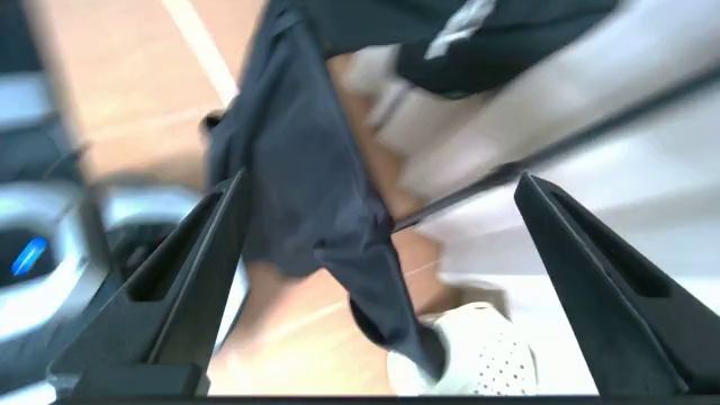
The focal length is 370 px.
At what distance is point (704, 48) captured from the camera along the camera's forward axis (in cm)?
47.2

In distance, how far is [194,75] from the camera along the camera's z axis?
1.257 m

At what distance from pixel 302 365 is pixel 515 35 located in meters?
1.114

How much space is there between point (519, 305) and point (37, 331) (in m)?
1.066

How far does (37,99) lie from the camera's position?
0.376 meters

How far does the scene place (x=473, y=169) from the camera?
102.9cm

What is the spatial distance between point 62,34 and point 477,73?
1326 mm

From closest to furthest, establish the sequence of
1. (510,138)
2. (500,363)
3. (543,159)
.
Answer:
(543,159) → (510,138) → (500,363)

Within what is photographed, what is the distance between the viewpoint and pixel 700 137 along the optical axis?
1.677ft

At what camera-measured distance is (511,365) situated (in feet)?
3.493

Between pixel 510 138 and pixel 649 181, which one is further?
pixel 510 138

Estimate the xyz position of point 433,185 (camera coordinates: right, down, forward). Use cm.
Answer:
(26.0, -6.8, 125.7)

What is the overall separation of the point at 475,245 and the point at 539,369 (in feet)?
1.278

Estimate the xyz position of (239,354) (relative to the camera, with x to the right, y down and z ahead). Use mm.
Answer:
(-387, 486, 1160)

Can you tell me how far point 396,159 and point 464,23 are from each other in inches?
31.48

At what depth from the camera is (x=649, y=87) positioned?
54.2cm

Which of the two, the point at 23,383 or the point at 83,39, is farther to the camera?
the point at 83,39

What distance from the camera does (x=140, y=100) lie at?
1.196 metres

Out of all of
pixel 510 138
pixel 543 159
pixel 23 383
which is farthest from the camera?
pixel 510 138

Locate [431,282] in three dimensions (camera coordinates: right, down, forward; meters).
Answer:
(0.270, 0.291, 1.344)

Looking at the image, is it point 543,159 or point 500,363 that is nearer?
point 543,159

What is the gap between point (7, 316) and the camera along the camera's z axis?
1.123 ft

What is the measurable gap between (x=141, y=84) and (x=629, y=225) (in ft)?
4.656
